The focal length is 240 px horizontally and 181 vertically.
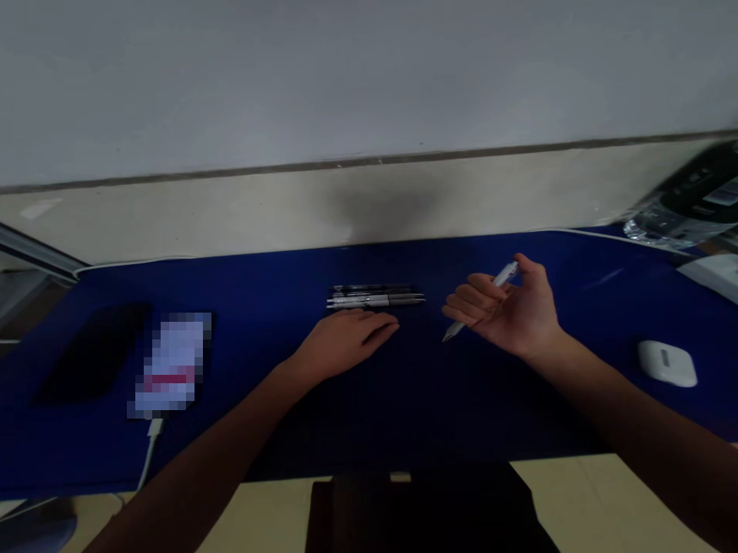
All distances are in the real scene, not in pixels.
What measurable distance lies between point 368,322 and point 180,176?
35.1 cm

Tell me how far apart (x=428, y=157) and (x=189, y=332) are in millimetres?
468

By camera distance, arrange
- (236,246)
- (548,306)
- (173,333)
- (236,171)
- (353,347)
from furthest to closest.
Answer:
(236,246) > (173,333) > (236,171) > (353,347) > (548,306)

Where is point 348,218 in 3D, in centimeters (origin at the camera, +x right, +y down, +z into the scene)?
(-3.2, -12.3, 38.6)

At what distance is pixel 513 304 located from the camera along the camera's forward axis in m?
0.253

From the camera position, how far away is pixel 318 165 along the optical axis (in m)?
0.317

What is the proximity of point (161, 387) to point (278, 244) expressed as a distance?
0.965 ft

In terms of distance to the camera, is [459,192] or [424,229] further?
[424,229]

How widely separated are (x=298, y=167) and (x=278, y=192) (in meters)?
0.054

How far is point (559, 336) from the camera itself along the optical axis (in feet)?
0.761

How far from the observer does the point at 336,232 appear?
1.332 ft

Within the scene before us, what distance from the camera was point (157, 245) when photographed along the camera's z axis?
1.287 ft

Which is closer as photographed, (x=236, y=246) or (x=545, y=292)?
(x=545, y=292)

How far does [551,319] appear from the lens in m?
0.235

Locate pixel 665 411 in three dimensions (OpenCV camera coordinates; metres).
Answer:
(0.269, 0.161, 0.219)

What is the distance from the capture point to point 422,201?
371mm

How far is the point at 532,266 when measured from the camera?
0.251 m

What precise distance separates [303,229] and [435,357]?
0.325 m

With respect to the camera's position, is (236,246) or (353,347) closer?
(353,347)

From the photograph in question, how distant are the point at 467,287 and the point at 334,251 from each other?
0.254 meters

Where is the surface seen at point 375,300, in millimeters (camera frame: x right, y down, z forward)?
(11, 47, 360)

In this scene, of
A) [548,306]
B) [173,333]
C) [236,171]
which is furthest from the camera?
[173,333]

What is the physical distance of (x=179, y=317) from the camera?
34.6 centimetres
